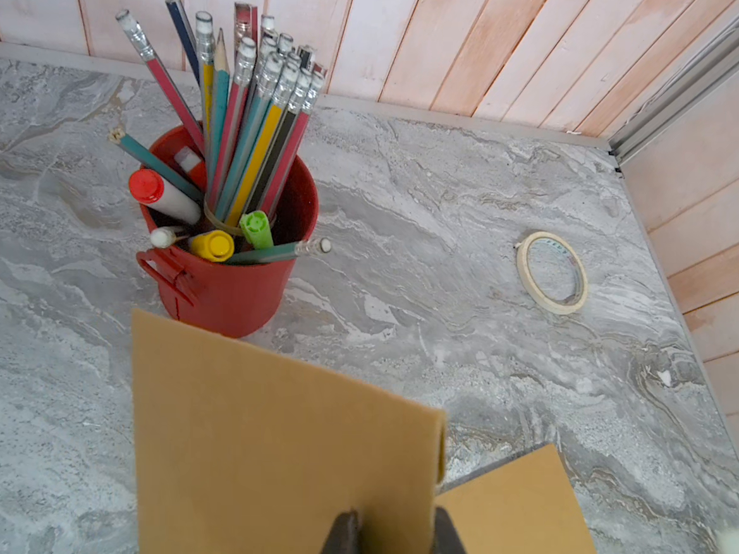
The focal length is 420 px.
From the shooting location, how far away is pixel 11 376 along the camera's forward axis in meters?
0.270

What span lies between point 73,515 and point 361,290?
23.6cm

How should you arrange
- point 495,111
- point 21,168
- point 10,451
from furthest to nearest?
point 495,111
point 21,168
point 10,451

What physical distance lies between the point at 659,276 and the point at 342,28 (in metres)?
0.476

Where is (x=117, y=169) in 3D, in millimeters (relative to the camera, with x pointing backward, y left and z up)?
(-344, 195, 78)

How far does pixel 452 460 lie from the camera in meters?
0.342

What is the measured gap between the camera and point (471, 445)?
352 mm

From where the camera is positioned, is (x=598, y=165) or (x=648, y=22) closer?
(x=648, y=22)

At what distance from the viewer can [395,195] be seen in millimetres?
429

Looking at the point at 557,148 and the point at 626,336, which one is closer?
the point at 626,336

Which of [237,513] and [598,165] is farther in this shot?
[598,165]

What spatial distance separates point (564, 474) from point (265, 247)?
0.321 meters

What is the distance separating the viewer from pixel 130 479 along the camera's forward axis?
0.880 feet

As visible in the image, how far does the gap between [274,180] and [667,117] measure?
1.949ft

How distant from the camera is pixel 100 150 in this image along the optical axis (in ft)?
1.135

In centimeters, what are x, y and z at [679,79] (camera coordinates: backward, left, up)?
(-55.0, -41.5, 24.7)

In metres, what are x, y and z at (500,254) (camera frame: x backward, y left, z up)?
(-0.449, -0.142, 0.021)

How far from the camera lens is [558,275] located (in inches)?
18.31

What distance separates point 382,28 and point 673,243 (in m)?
0.493

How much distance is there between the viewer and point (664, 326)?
0.499 m

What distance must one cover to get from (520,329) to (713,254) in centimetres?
34.7

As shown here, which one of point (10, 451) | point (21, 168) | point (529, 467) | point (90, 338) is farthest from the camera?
point (529, 467)

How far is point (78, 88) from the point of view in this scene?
0.360 m
